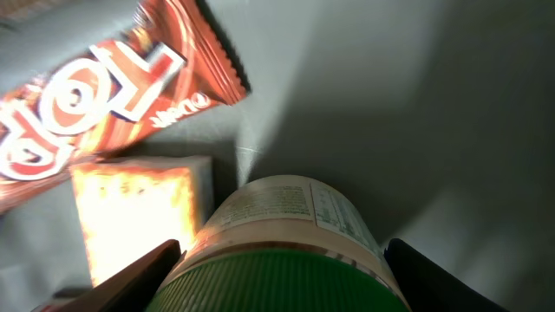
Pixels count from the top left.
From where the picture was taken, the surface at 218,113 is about 122 mm away.
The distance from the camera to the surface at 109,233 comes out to 111 mm.
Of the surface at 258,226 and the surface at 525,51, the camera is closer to the surface at 258,226.
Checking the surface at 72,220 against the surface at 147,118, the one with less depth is the surface at 147,118.
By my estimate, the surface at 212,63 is 109 mm from the camera.
